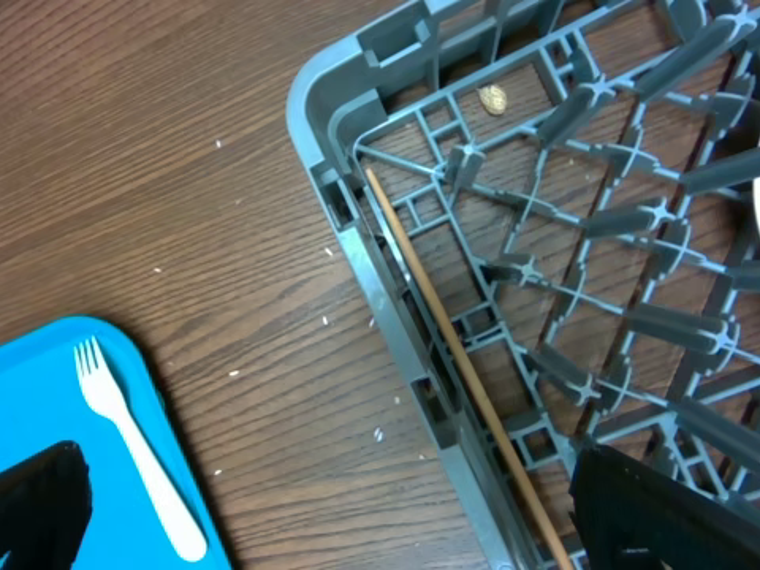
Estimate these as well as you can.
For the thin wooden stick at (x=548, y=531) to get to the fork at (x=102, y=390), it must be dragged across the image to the left.
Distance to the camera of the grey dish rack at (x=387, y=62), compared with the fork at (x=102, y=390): closer.
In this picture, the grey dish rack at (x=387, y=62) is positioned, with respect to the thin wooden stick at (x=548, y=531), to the left.
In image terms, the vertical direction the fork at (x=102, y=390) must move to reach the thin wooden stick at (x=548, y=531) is down.
